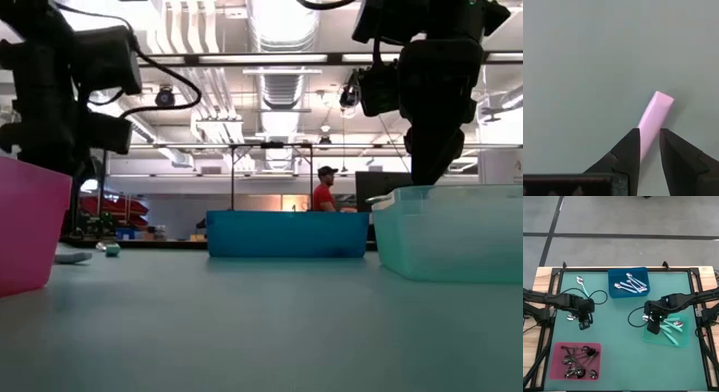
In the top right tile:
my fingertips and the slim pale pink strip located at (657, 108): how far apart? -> Roughly 34mm
